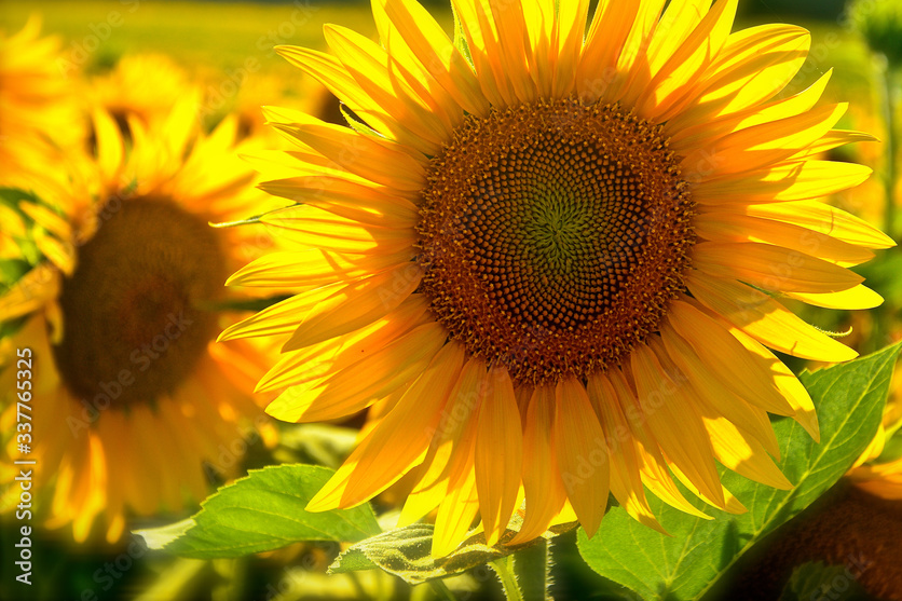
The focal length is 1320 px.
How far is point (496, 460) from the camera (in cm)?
49.1
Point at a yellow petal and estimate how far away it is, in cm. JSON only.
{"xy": [497, 453], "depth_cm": 49.2}
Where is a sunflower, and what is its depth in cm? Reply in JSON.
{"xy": [556, 243], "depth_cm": 52.4}
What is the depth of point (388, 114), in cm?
48.6
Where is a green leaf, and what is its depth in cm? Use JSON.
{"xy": [261, 516], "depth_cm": 48.6}
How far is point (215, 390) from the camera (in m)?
0.685
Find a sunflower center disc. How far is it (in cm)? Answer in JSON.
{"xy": [554, 236], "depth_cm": 52.4}
